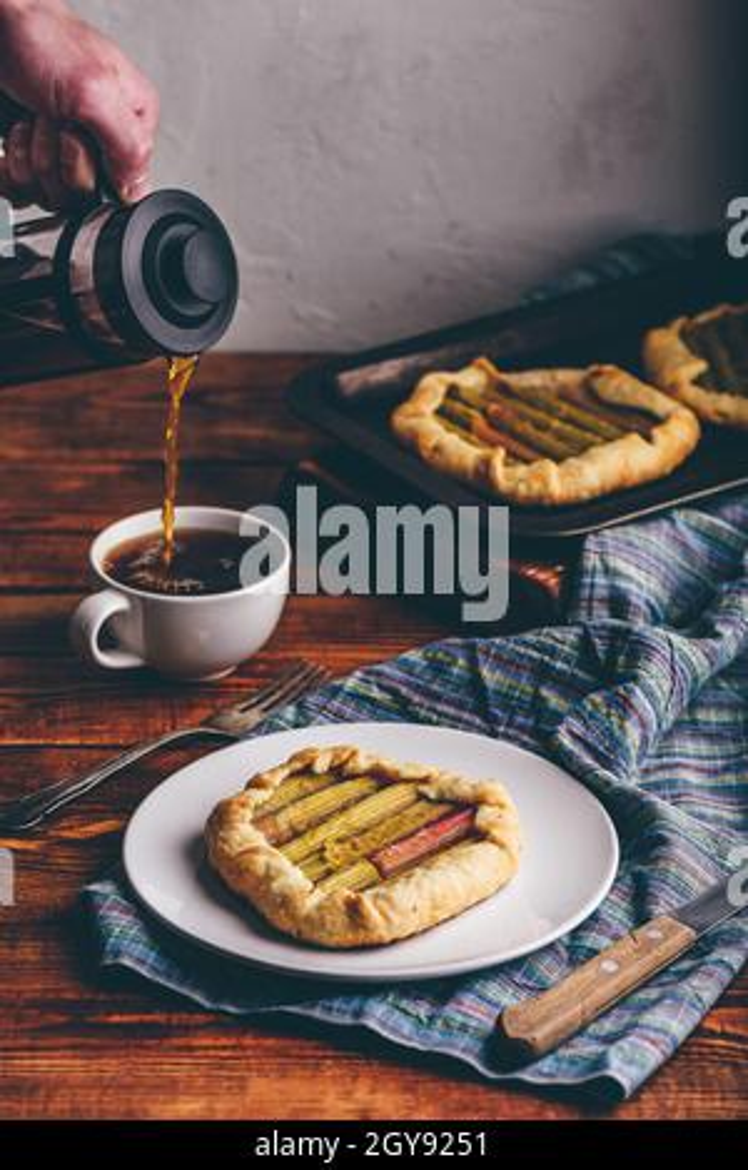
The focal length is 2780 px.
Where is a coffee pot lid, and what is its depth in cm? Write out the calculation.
Location: (168, 273)
Endpoints: (148, 195), (185, 352)
Span in pixels = √((185 - 148)² + (352 - 195)²) = 161 px
Real span ≈ 9.1 cm
Distance = focal length × real span / span in pixels = 2780 × 9.1 / 161 = 157.1 cm
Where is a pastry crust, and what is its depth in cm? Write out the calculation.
Location: (385, 896)
Endpoints: (210, 859), (519, 849)
Span in pixels = √((519 - 210)² + (859 - 849)²) = 309 px
Real span ≈ 16.2 cm
Distance = focal length × real span / span in pixels = 2780 × 16.2 / 309 = 145.7 cm
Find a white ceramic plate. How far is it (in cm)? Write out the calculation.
Location: (435, 954)
Endpoints: (125, 859), (614, 859)
Span in pixels = 614 - 125 = 489 px
Real span ≈ 26.4 cm
Distance = focal length × real span / span in pixels = 2780 × 26.4 / 489 = 150.1 cm
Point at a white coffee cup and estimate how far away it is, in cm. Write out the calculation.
Location: (180, 617)
Endpoints: (71, 634), (287, 580)
Span in pixels = √((287 - 71)² + (634 - 580)²) = 223 px
Real span ≈ 13.7 cm
Distance = focal length × real span / span in pixels = 2780 × 13.7 / 223 = 170.8 cm
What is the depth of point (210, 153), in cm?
226.0
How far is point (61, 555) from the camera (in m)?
1.90
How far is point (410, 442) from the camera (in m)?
1.97
